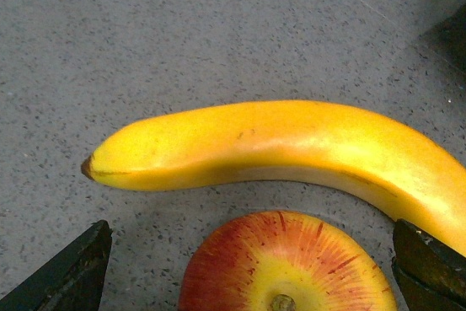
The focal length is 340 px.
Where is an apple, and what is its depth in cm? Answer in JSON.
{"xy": [288, 289], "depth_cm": 9.6}
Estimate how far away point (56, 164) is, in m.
0.182
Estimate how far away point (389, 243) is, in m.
0.159
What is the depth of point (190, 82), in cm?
20.9
